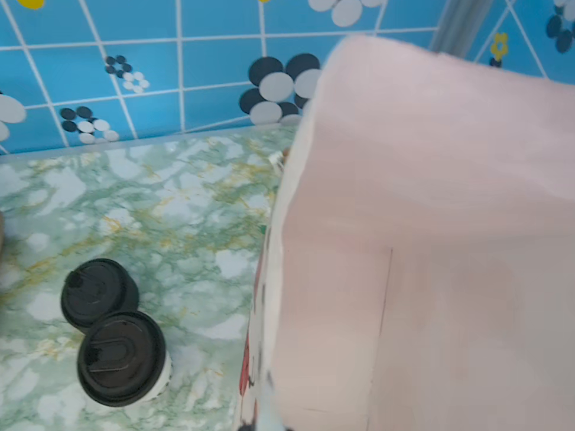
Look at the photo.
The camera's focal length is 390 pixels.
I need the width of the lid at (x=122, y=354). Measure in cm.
The estimated width of the lid at (x=122, y=354) is 8.3 cm.
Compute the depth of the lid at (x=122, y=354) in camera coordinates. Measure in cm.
The distance between the lens and the lid at (x=122, y=354) is 38.9 cm.
